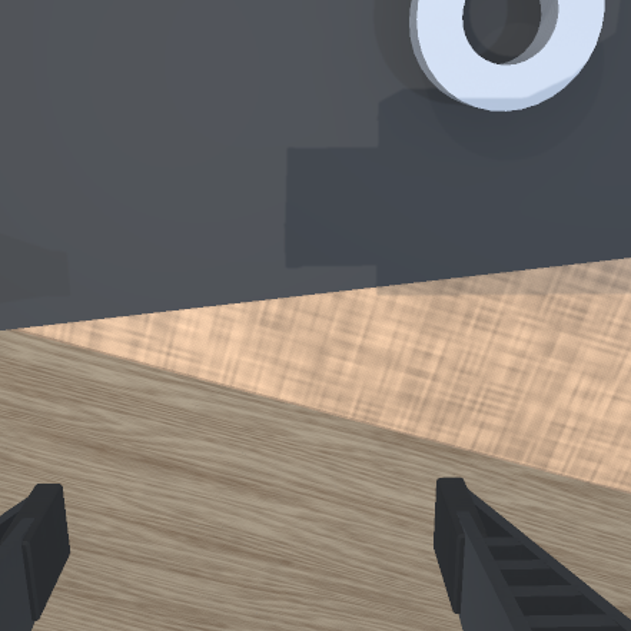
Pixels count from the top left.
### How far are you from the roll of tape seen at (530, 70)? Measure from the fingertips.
approximately 186 millimeters

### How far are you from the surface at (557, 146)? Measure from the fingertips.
approximately 201 millimeters

